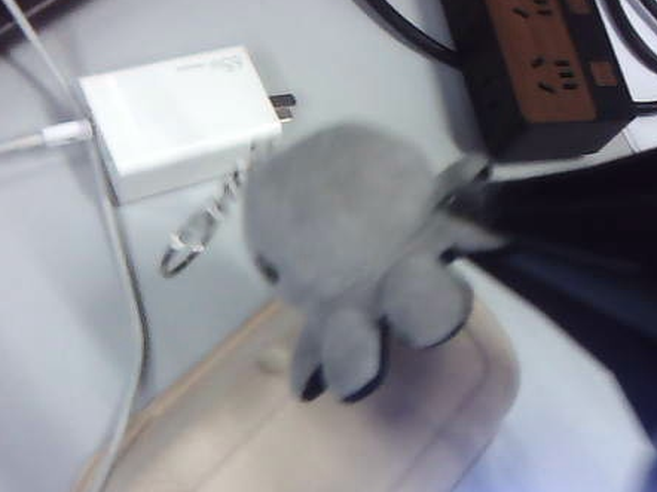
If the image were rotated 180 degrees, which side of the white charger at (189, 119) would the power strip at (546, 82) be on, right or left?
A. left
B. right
A. left
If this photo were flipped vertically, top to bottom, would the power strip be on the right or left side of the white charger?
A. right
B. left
A. right
